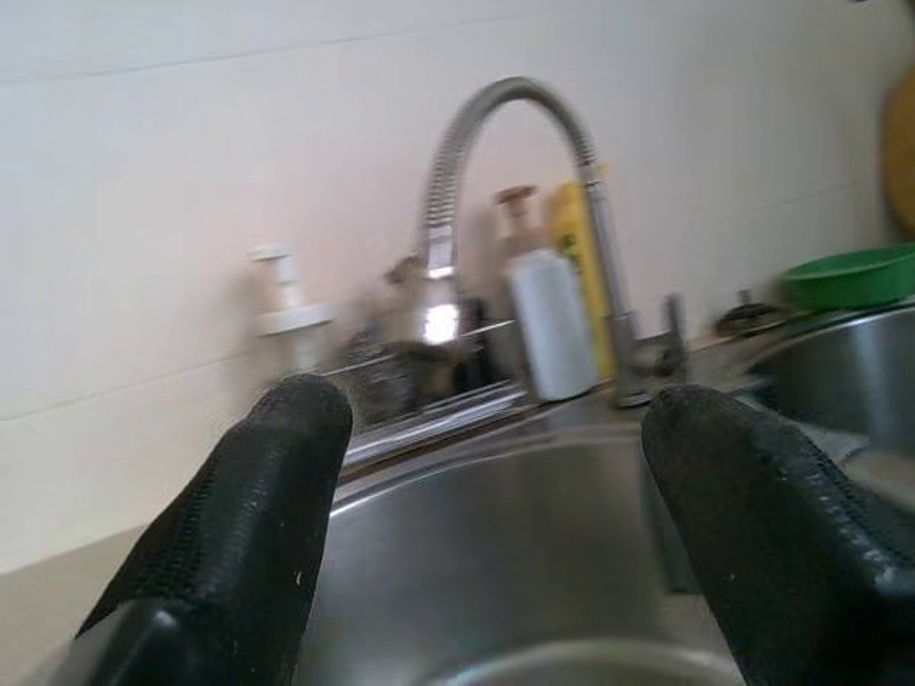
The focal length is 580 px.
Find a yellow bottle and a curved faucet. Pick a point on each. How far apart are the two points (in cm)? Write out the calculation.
Yellow bottle: pixel (569, 222), depth ≈ 53.3 cm
Curved faucet: pixel (439, 206), depth ≈ 29.4 cm
Offset across the image ≈ 11.7 cm
Depth offset = 53.3 - 29.4 = 23.9 cm
Straight-line distance = √(offset across the image² + depth offset²) = √(11.7² + 23.9²) = 26.6 cm
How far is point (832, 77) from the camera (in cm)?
80.2
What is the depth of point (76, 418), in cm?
44.0
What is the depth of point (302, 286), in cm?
48.9
